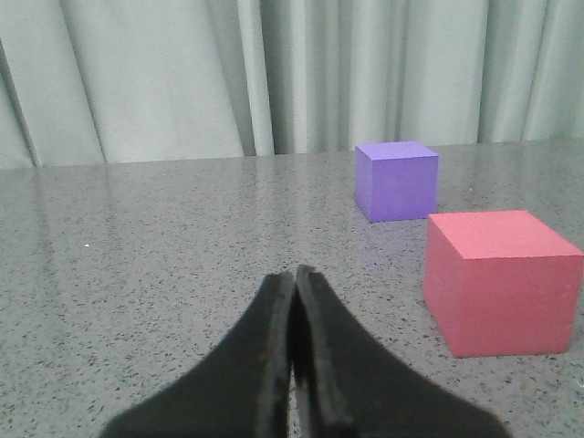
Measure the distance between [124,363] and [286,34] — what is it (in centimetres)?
50.3

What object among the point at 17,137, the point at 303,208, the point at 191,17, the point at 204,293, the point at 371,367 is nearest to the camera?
the point at 371,367

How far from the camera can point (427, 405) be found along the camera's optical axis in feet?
0.202

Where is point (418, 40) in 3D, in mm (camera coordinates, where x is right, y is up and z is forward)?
(180, 226, 644)

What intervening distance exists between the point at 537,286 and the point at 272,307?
0.593 feet

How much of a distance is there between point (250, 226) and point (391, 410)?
35.7cm

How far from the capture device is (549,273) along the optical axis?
221mm

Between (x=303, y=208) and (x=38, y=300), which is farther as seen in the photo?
(x=303, y=208)

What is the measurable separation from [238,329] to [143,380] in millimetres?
174

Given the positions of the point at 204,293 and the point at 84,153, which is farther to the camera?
the point at 84,153

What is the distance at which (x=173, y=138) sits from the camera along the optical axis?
0.645m

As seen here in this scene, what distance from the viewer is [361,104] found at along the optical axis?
65.3 cm

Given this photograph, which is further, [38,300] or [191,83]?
[191,83]

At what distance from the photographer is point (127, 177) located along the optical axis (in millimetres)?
579

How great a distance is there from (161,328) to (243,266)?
8.5 centimetres

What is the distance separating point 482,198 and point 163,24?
447 mm

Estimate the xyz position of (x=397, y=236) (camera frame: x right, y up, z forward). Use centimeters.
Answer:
(8.9, -3.2, 38.1)

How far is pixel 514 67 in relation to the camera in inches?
25.31

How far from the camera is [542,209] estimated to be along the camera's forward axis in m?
0.424

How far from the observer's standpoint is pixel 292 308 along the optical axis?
0.105m

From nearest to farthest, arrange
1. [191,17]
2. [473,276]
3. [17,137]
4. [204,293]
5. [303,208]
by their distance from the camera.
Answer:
[473,276]
[204,293]
[303,208]
[191,17]
[17,137]

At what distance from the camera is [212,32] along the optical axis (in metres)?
0.602

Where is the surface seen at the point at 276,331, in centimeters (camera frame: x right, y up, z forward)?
(-0.3, -2.5, 8.5)
